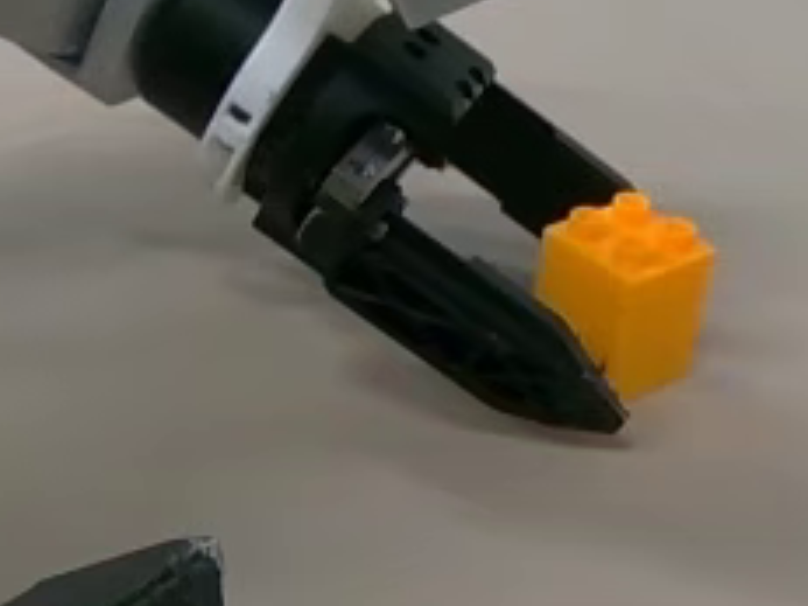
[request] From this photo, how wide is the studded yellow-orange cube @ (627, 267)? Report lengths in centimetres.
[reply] Approximately 3.8cm
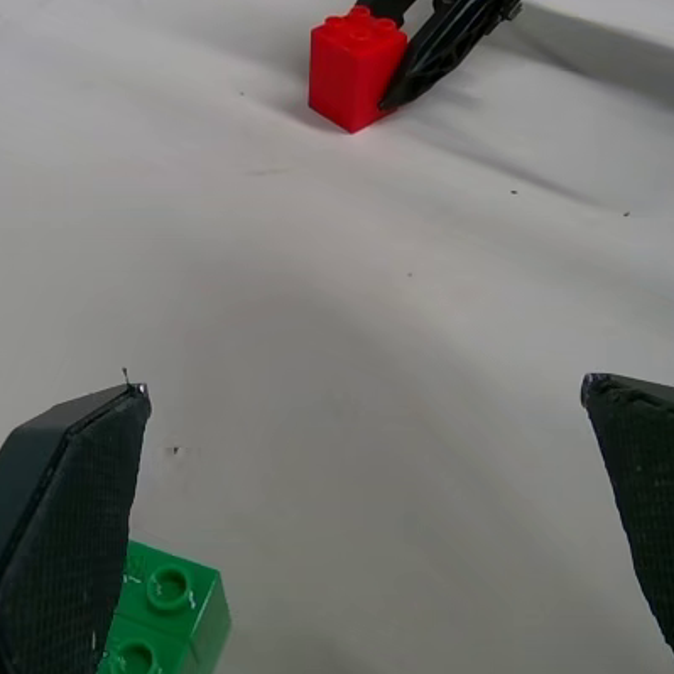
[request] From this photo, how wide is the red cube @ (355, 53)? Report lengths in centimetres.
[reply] Approximately 3.6cm
